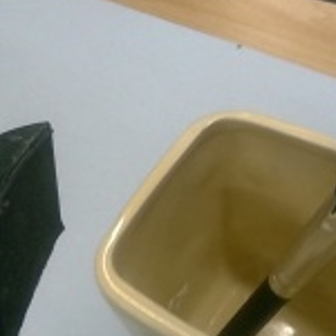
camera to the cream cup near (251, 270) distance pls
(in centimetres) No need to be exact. Around 24 cm.
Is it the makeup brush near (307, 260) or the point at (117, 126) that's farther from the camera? The farther one is the point at (117, 126).
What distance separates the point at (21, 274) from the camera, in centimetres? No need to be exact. That's 8 cm.
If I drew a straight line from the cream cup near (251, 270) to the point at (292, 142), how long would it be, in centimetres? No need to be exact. That's roughly 10 cm.
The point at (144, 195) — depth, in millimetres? Roughly 161 mm.
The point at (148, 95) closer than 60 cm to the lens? Yes
